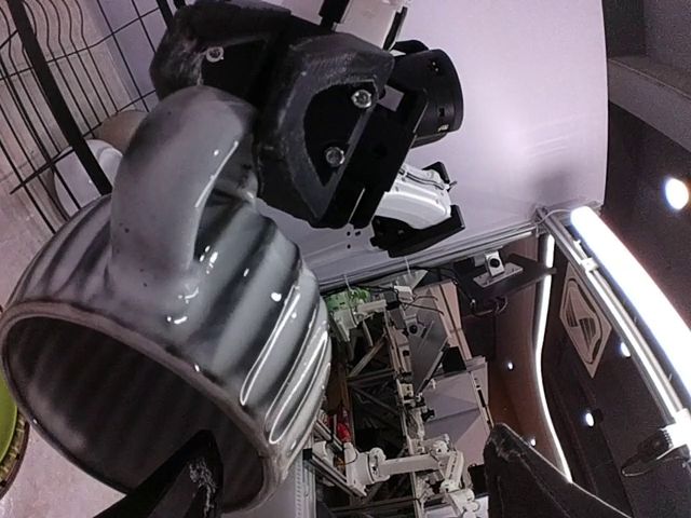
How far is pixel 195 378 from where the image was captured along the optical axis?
2.76 inches

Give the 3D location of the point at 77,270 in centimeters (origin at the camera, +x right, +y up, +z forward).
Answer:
(-6.2, -0.2, 7.3)

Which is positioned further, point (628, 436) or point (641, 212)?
point (628, 436)

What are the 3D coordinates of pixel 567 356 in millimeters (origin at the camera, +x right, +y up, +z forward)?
(2794, -1220, 4168)

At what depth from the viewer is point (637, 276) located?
55.6 cm

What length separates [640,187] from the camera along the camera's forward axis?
262.5 cm

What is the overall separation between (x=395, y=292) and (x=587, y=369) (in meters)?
3.69

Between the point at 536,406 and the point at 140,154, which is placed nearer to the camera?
the point at 140,154

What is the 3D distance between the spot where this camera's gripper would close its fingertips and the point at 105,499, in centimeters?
38.4

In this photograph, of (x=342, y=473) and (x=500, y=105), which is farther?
(x=342, y=473)

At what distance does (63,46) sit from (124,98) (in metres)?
0.16

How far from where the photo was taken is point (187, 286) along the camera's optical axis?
78 millimetres

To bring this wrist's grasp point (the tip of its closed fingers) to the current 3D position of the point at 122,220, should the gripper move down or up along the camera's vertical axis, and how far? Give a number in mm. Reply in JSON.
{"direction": "up", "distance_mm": 59}

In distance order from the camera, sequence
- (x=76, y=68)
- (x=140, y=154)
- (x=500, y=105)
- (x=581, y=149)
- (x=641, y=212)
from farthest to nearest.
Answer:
(x=641, y=212)
(x=581, y=149)
(x=500, y=105)
(x=76, y=68)
(x=140, y=154)

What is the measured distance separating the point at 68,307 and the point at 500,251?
3.135 ft

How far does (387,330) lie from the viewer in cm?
393.0

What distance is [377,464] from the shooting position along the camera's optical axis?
108.8cm

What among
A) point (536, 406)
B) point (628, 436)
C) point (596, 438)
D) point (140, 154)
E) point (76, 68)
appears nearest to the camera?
point (140, 154)

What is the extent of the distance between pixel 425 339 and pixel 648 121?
7.833ft

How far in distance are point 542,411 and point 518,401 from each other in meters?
0.37

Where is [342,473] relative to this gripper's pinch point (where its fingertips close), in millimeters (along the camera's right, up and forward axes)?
(-12, -575, 907)

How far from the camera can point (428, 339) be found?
103.3 centimetres

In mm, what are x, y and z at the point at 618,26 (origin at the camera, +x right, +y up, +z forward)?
(1938, 1668, 1865)

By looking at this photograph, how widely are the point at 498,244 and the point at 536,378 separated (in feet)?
14.03

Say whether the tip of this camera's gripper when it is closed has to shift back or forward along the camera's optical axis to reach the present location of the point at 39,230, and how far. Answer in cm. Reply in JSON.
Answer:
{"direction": "forward", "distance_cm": 22.6}

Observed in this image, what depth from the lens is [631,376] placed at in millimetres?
2881

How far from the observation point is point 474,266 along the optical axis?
0.94 meters
